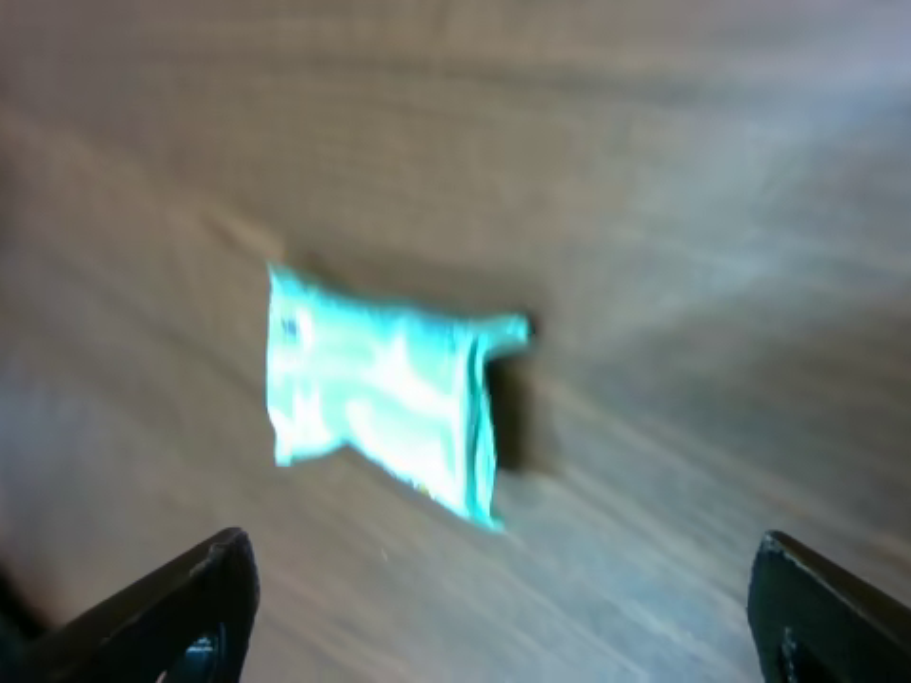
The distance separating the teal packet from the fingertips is 5.7in.
